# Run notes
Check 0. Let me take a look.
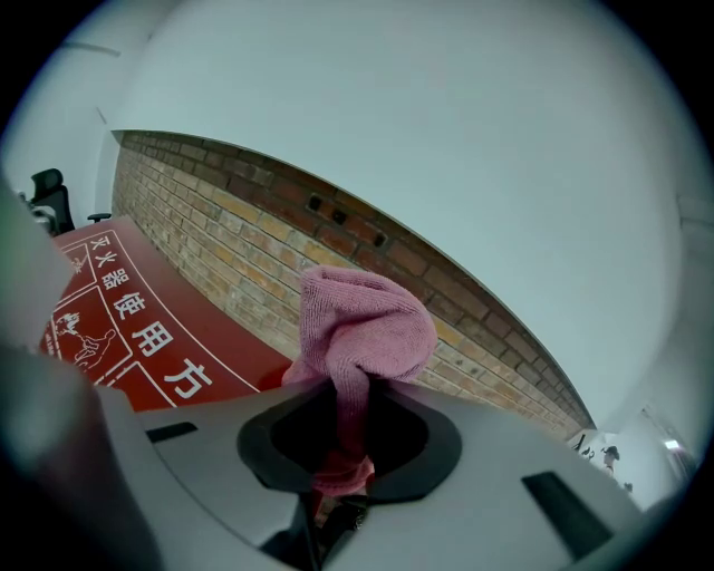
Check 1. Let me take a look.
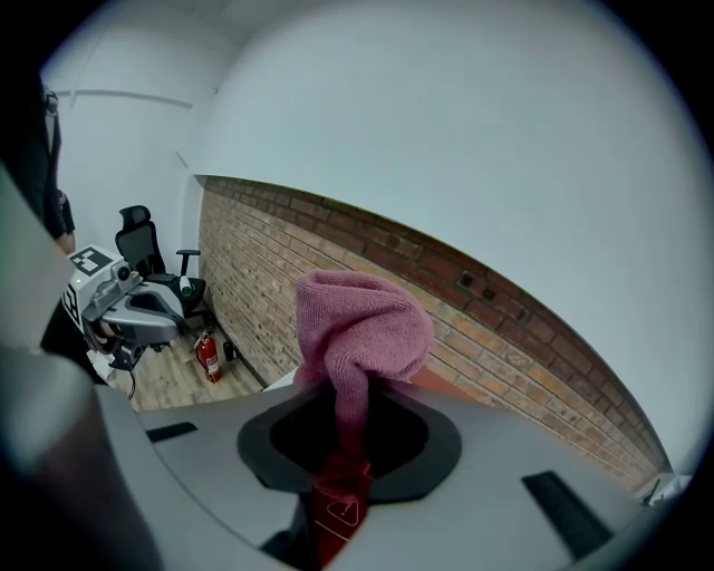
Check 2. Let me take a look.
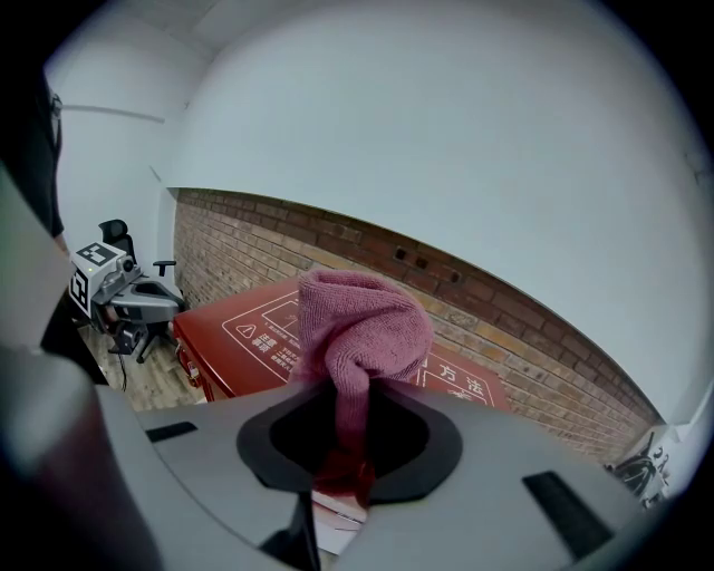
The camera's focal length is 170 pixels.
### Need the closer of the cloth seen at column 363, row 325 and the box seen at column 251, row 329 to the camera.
cloth

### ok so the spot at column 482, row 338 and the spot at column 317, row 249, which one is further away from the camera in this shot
spot at column 317, row 249

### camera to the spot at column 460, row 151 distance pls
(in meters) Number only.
0.327

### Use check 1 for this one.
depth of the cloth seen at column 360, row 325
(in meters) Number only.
0.091

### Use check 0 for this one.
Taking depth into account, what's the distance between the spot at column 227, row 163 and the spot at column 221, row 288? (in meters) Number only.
0.452

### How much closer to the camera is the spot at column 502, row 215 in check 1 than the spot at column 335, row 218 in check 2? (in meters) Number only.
0.341

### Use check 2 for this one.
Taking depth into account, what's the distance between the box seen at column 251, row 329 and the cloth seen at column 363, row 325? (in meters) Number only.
0.126

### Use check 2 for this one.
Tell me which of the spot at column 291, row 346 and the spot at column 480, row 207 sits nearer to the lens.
spot at column 291, row 346

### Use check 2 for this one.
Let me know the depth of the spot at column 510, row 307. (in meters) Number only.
0.445

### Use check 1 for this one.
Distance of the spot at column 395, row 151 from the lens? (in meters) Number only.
0.341

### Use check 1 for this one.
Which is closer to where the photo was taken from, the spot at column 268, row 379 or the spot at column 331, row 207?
spot at column 331, row 207

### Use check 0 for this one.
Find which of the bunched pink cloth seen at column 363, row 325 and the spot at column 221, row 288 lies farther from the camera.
spot at column 221, row 288

